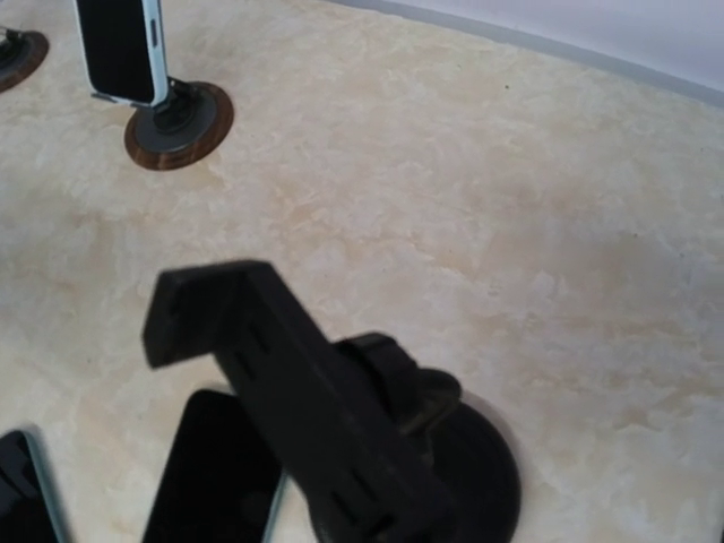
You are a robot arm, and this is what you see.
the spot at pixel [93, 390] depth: 35.1cm.
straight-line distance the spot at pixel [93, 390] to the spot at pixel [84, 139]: 23.3cm.
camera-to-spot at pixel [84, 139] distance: 46.6cm.
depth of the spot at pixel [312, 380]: 10.6cm.
